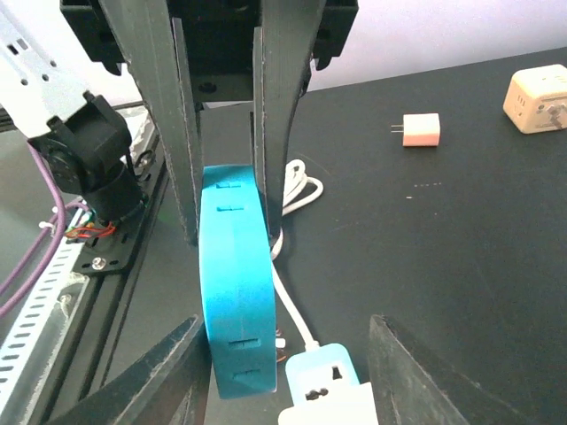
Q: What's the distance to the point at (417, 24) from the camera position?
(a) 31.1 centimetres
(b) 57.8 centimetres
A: b
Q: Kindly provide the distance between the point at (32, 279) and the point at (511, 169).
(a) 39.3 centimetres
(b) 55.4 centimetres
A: b
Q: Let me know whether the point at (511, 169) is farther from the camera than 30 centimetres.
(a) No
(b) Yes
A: b
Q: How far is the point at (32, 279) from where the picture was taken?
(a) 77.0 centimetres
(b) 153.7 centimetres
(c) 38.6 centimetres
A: c
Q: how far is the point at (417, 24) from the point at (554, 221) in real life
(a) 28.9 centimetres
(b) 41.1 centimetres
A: b
